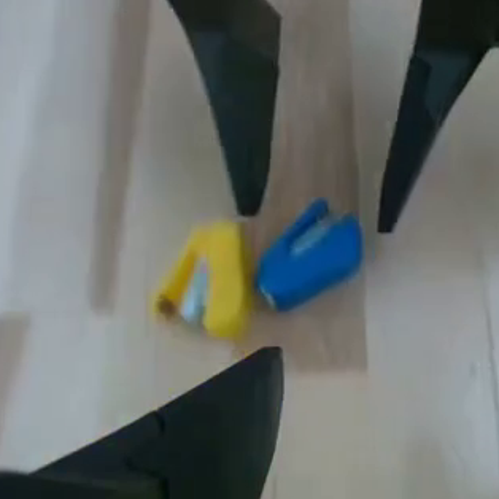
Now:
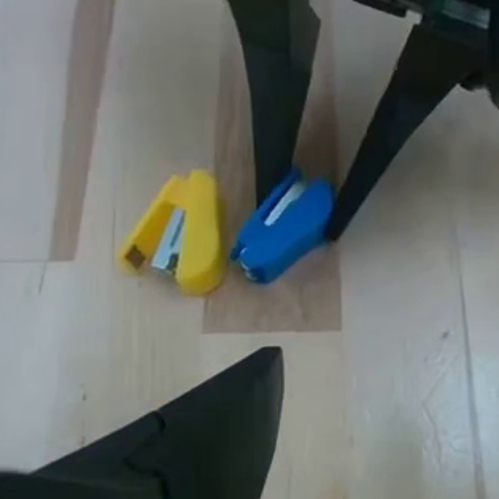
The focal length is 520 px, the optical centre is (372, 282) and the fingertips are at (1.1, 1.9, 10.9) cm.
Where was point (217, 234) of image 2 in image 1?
[242, 283]
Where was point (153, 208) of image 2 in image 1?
[181, 260]
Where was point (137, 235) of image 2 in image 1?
[167, 286]
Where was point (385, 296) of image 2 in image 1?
[411, 331]
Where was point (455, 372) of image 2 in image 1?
[484, 408]
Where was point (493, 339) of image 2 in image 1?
out of view
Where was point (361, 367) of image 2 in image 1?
[388, 404]
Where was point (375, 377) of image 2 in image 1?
[403, 413]
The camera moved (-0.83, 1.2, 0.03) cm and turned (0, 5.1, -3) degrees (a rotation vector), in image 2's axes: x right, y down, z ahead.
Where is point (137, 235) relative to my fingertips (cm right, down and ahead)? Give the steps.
Match in image 1: (167, 286)
Lens distortion: small
Without the rotation = (167, 286) rotated by (0, -5.1, 3) degrees = (112, 274)
Shift in y = 274 - 235 = 39 px
Pixels from centre = 274 - 282 = -8 px
Depth = (focal length · move down - pixels from centre · move ahead) / shift = (520 · 1.2 - (-8) · 0.03) / 39 = (624 - (-0.24)) / 39 = 624.24 / 39 = 16.0 cm
Right of the camera = (x - centre x) · depth / focal length = (137 - 372) · 16.0 / 520 = -7.2 cm
Down from the camera = (y - centre y) · depth / focal length = (235 - 282) · 16.0 / 520 = -1.4 cm
Offset = (right, down, depth) - fingertips = (-7.2, -1.4, 16.0) - (1.1, 1.9, 10.9) = (-8.3, -3.3, 5.1) cm
Between the fingers? no
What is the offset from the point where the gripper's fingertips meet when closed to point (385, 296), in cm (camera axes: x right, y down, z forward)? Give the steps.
Match in image 1: (411, 331)
Lens distortion: small
Without the rotation = (411, 331) rotated by (0, -5.1, 3) degrees = (362, 332)
Shift in y = 332 - 296 = 36 px
Pixels from centre = 332 - 282 = 50 px
Depth = (focal length · move down - pixels from centre · move ahead) / shift = (520 · 1.2 - 50 · 0.03) / 36 = (624 - 1.5) / 36 = 622.5 / 36 = 17.3 cm
Right of the camera = (x - centre x) · depth / focal length = (385 - 372) · 17.3 / 520 = 0.4 cm
Down from the camera = (y - centre y) · depth / focal length = (296 - 282) · 17.3 / 520 = 0.5 cm
Offset = (right, down, depth) - fingertips = (0.4, 0.5, 17.3) - (1.1, 1.9, 10.9) = (-0.7, -1.4, 6.4) cm
Between the fingers? no
